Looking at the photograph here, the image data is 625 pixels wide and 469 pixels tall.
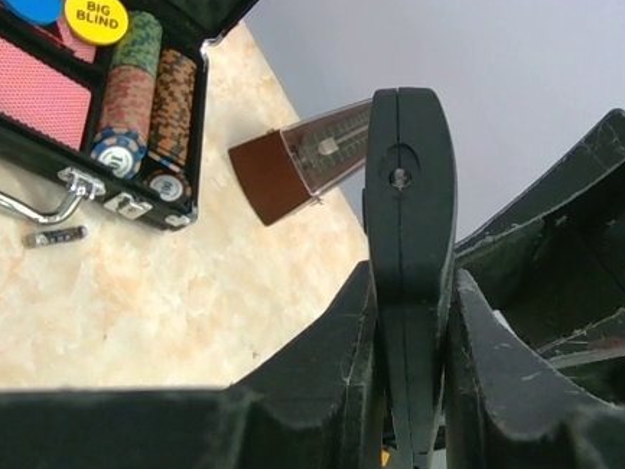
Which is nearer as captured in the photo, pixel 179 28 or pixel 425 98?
pixel 425 98

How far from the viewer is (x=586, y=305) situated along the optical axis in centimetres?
23.4

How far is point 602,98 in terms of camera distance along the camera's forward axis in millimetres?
722

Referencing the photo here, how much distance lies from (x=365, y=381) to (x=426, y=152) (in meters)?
0.04

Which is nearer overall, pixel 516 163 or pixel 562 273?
pixel 562 273

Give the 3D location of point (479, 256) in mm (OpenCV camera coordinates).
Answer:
(61, 8, 220)

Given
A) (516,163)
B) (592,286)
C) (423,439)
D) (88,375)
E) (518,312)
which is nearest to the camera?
(423,439)

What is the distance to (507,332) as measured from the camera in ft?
0.33

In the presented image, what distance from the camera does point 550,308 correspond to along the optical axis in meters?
0.24

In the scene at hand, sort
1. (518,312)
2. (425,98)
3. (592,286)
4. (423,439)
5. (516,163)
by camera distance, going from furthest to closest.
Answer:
(516,163) → (518,312) → (592,286) → (423,439) → (425,98)

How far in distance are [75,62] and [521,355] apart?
0.52 m

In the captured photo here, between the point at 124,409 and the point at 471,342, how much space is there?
0.07 metres

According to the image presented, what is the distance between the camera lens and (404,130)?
98mm

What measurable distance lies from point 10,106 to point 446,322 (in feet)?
1.46

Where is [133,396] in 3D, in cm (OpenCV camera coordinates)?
(-1.0, 0.9, 3.9)

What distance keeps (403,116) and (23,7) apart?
49.9 centimetres

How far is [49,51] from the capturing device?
52.1 cm

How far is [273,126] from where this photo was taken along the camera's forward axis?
30.32 inches

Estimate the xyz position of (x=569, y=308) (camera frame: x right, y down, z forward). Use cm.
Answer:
(10.3, 3.0, 23.9)

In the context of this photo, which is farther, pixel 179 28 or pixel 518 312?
pixel 179 28

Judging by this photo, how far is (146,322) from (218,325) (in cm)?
7.8

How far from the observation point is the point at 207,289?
59.1 cm

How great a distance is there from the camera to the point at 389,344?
10.7cm
